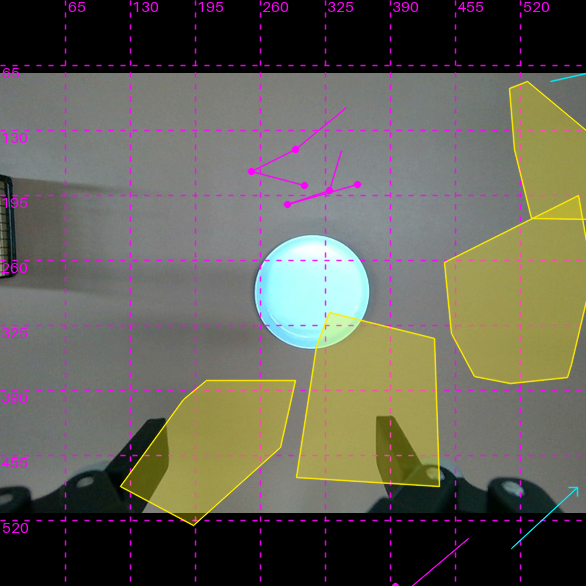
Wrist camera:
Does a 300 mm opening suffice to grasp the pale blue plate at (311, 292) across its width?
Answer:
yes
